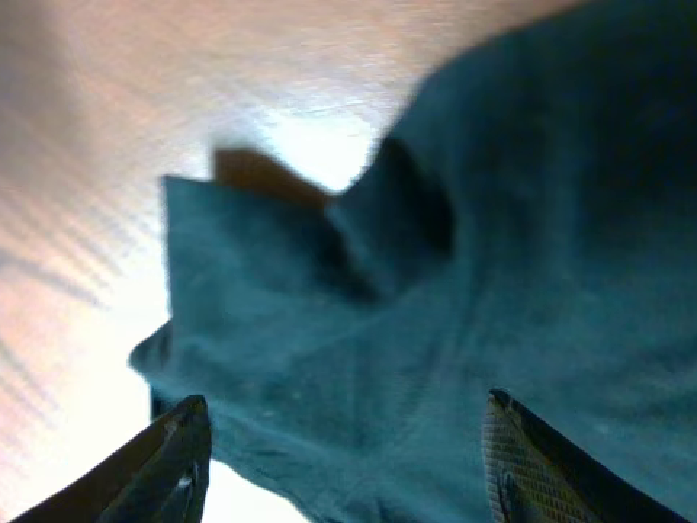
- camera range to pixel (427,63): 13 centimeters
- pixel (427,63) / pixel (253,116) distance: 6 centimeters
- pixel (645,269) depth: 14 centimeters
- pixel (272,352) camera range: 18 centimeters
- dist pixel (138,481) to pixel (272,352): 11 centimeters
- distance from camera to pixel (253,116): 15 centimeters
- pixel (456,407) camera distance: 17 centimeters
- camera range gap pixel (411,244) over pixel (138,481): 9 centimeters
